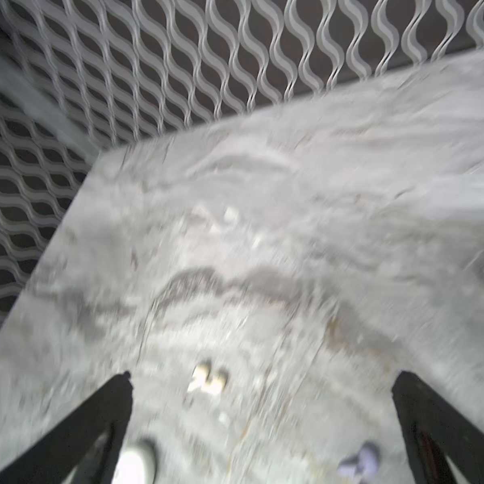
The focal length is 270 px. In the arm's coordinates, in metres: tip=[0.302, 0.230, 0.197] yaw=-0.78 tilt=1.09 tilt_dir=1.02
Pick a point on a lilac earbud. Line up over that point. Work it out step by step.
Lilac earbud: pixel (361, 461)
Going straight down, the gripper lands at: (344, 409)
Gap right in the picture: about 0.010 m
Gap up in the picture: about -0.034 m
Picture right, in the arm's axes = (cos(yaw), sin(yaw)) = (cos(-0.78), sin(-0.78)) = (0.711, -0.703)
Picture up, in the arm's axes = (-sin(yaw), cos(yaw)) = (0.703, 0.711)
Move = gap right * picture right + gap up * picture up = 0.010 * (0.711, -0.703) + (-0.034) * (0.703, 0.711) = (-0.017, -0.031) m
New position = tip + move = (0.302, 0.230) + (-0.017, -0.031) = (0.285, 0.199) m
Length of the move = sqrt((-0.017)^2 + (-0.031)^2) = 0.035 m
Lined up before the move (within 0.02 m)? 0.035 >= 0.02, so no
